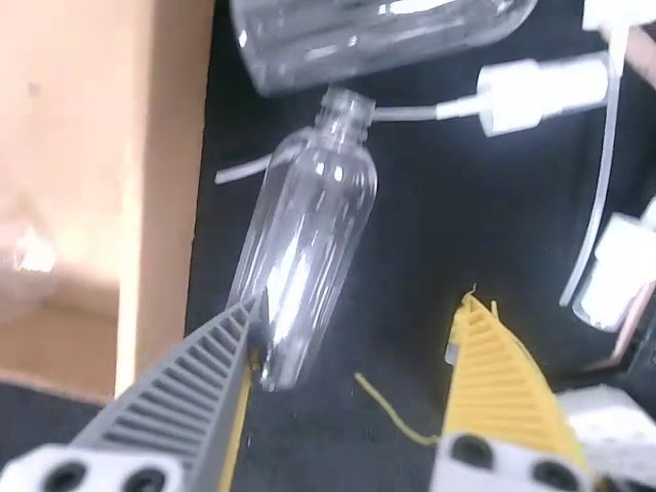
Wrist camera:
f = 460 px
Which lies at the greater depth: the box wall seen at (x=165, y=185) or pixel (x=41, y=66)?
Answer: Pixel (x=41, y=66).
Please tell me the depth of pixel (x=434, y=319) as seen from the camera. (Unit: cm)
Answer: 21.1 centimeters.
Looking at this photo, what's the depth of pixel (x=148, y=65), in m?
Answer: 0.135 meters.
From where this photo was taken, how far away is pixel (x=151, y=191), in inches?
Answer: 6.0 inches.
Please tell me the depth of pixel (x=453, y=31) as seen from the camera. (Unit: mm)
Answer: 175 millimeters.
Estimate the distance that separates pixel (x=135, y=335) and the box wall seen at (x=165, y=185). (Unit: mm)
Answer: 53 millimeters.
